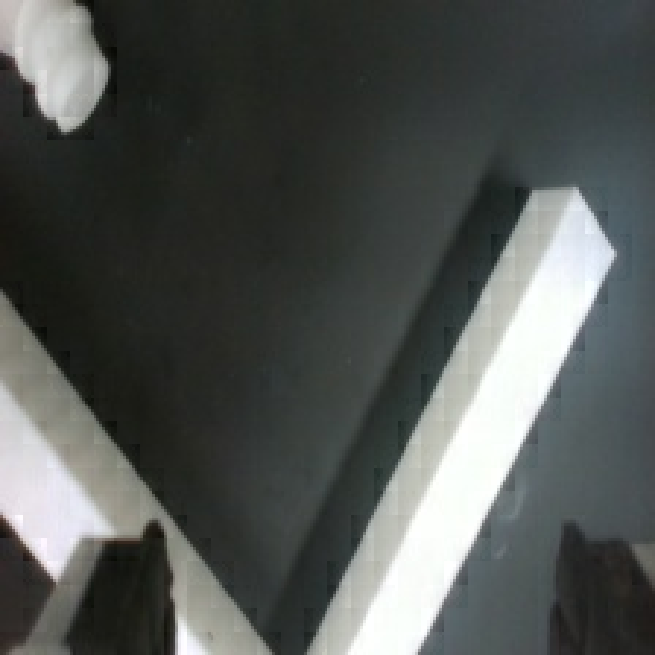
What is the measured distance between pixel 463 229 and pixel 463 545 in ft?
0.23

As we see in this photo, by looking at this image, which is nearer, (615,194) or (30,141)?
(30,141)

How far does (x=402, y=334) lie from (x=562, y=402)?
71mm

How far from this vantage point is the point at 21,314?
17.2 cm

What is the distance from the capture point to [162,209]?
0.568ft

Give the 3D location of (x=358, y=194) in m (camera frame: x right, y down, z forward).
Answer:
(0.010, -0.028, 0.179)

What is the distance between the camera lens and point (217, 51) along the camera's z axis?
6.73 inches

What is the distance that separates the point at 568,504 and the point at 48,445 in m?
0.20

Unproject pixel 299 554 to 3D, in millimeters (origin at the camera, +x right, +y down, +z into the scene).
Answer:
(-13, 53, 187)

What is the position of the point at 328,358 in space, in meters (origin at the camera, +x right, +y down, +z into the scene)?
(-0.001, 0.008, 0.183)

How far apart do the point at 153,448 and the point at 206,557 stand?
0.03 m

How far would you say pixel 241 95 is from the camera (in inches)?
6.80

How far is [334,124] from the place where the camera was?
0.18 m

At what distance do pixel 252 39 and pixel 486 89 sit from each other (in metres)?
0.09

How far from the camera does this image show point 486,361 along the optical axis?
0.536 feet

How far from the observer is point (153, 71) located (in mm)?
169

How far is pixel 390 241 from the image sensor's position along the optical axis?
0.18 meters

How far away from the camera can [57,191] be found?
170 mm

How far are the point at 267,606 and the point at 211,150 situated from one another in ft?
0.34
